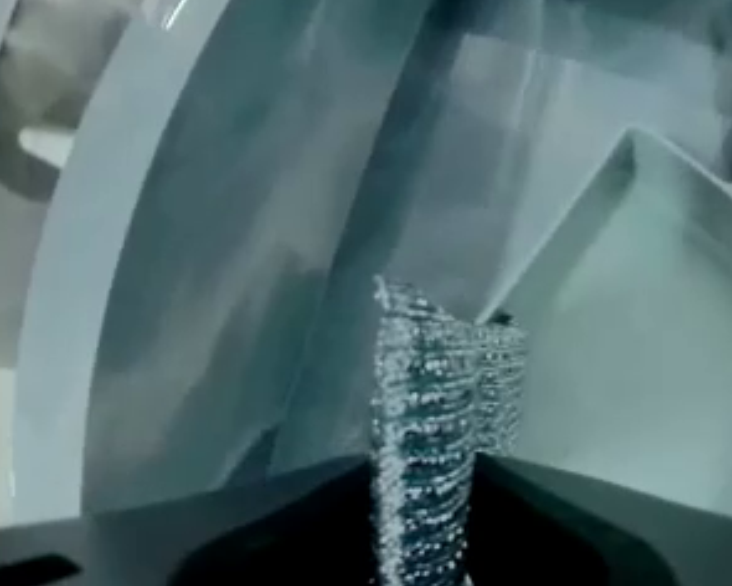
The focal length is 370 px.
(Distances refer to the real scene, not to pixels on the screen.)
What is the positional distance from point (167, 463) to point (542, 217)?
196mm

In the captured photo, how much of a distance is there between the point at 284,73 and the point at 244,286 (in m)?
0.081

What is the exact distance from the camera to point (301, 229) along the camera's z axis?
0.558 ft

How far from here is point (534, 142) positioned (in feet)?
0.571

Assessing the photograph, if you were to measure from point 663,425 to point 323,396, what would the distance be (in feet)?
0.582

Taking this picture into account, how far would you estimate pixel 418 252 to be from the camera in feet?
0.629

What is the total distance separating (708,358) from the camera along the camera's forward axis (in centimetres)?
13.5

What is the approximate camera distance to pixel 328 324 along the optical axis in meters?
0.206

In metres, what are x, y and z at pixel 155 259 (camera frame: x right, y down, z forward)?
(-0.062, -0.009, 0.106)

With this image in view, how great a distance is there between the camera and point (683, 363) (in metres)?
0.140

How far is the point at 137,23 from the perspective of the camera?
10.9cm

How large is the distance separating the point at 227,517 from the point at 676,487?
199 millimetres

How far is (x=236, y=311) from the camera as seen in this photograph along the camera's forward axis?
0.482 feet

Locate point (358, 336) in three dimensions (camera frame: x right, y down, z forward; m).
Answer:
(-0.004, 0.023, 0.200)

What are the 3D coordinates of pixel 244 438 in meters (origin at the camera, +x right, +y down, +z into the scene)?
(-0.060, 0.069, 0.176)

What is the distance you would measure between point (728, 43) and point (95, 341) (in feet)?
1.103

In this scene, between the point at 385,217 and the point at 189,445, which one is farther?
the point at 385,217

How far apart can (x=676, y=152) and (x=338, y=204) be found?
0.162 m

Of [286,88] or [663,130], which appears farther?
[663,130]

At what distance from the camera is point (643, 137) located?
0.124 m
